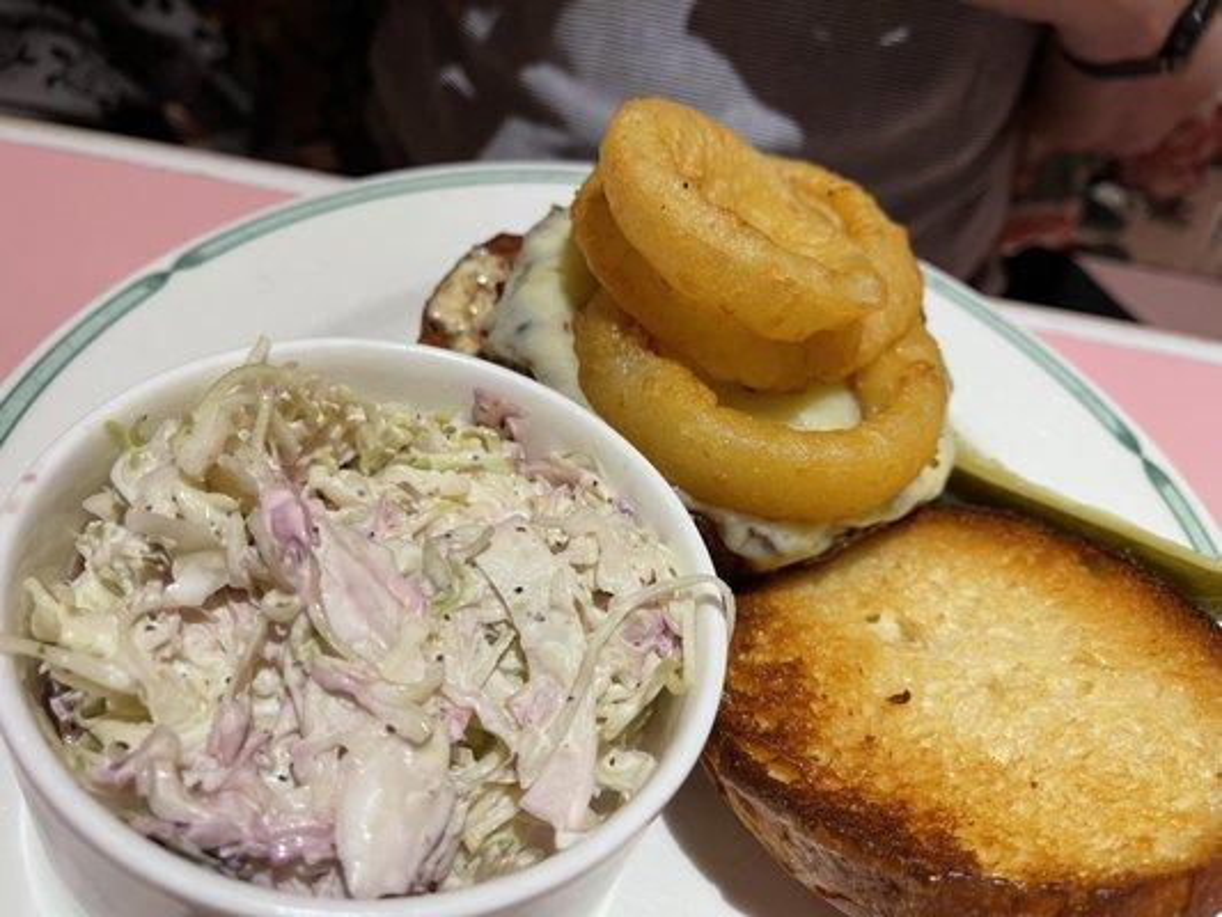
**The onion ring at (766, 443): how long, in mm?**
I'd guess 76mm.

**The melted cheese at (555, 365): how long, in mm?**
I'd guess 101mm.

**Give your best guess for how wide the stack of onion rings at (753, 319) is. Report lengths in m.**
That'd be about 0.074m.

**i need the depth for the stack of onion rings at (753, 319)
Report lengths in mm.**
Roughly 443mm.

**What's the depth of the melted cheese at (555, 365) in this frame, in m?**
Approximately 0.461m.

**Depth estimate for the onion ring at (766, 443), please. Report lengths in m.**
Maybe 0.442m.

